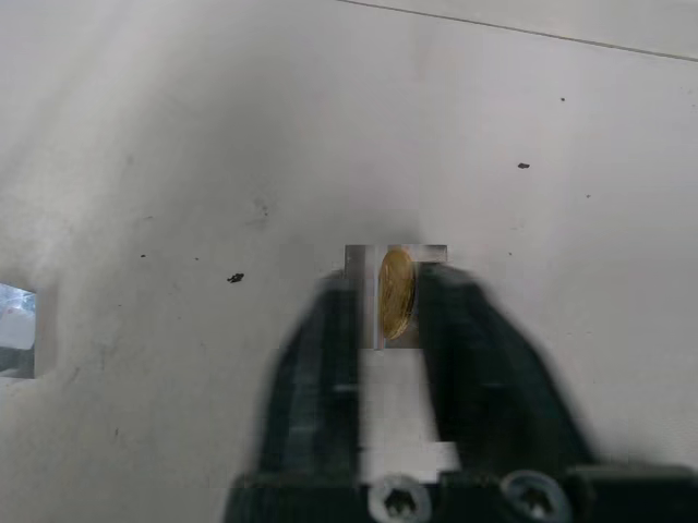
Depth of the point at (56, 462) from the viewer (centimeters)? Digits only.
12.3
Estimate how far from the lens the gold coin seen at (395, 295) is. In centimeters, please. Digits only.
10.1
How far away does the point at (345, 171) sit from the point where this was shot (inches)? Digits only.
5.9
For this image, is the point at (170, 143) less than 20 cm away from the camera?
yep
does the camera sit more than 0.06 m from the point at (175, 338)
yep
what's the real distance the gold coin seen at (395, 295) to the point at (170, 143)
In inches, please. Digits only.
4.3
